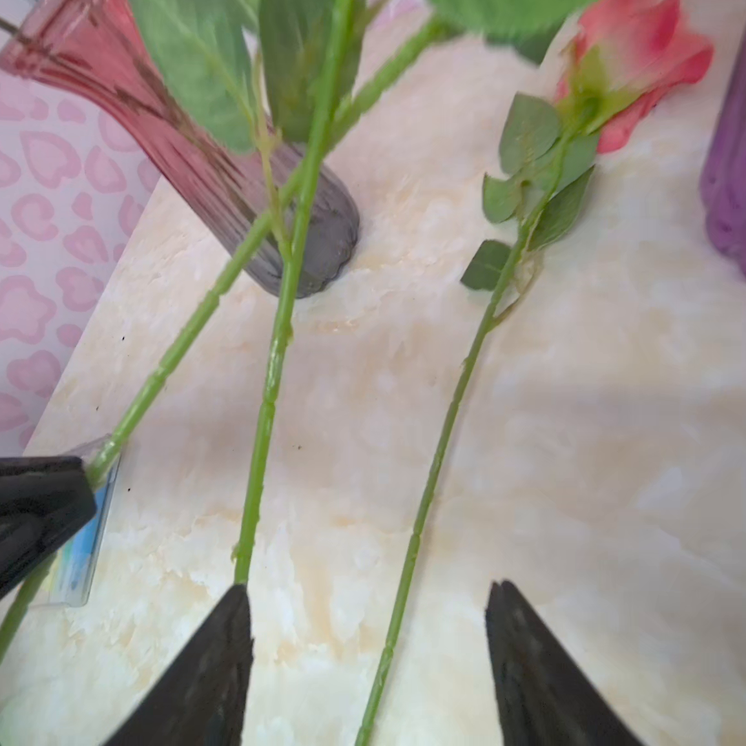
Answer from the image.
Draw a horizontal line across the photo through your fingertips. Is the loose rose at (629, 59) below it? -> No.
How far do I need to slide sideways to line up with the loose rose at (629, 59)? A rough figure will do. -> Right 147 mm.
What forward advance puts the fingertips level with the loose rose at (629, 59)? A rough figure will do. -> Roughly 218 mm.
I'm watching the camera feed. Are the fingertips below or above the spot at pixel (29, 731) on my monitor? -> Above.
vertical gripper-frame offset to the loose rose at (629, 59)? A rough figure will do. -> Up 119 mm.
